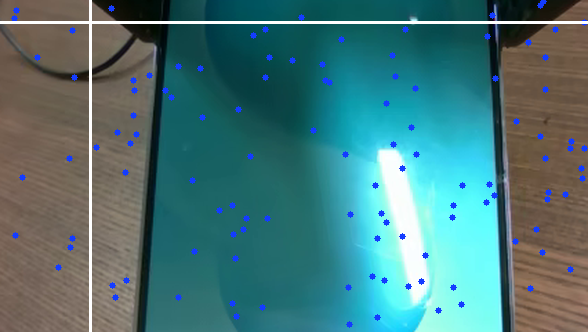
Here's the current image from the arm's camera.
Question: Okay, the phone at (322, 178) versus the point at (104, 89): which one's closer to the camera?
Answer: the phone at (322, 178)

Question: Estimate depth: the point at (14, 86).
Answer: 32.5 centimetres

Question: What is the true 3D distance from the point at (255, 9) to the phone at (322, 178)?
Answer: 3.8 centimetres

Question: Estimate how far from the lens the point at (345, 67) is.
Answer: 8.8 centimetres

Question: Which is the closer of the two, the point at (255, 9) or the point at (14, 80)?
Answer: the point at (255, 9)

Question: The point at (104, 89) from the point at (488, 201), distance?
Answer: 26.3 centimetres

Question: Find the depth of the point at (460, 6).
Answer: 8.8 centimetres

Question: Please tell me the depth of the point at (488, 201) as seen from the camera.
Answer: 7.6 centimetres

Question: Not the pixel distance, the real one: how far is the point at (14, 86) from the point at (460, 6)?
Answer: 32.8 centimetres

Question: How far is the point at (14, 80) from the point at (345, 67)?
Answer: 31.9 centimetres

